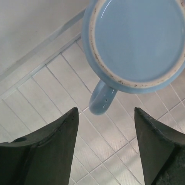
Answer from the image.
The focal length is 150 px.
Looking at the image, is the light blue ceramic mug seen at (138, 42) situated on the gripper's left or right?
right
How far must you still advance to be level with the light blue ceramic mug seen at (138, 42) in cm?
3.4 centimeters
